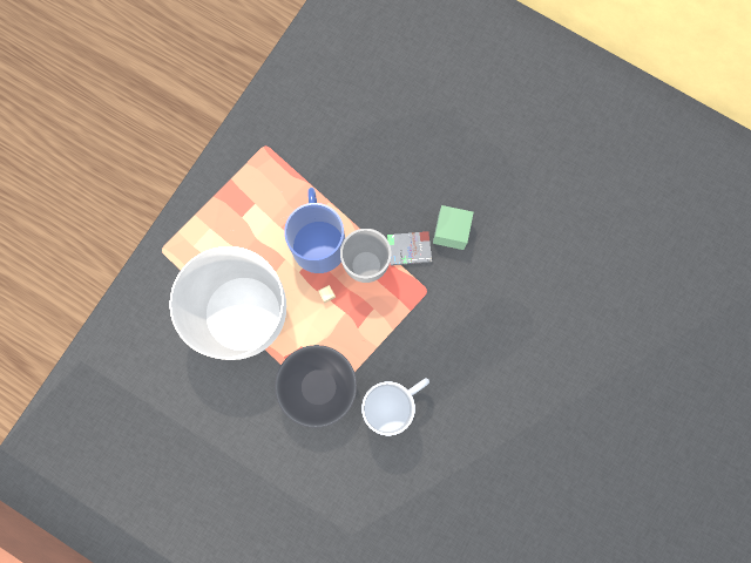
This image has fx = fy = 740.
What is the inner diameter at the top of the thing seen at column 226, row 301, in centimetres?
15.6 cm.
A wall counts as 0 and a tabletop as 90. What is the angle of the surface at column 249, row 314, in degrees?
90°.
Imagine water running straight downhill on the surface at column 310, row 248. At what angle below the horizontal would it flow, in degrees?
0°.
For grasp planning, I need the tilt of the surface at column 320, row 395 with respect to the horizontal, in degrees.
0°.
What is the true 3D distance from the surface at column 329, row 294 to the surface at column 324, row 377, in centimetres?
12.9 cm.
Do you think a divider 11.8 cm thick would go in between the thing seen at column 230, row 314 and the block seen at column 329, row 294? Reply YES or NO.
NO.
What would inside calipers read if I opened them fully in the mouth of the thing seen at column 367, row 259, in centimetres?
6.9 cm.
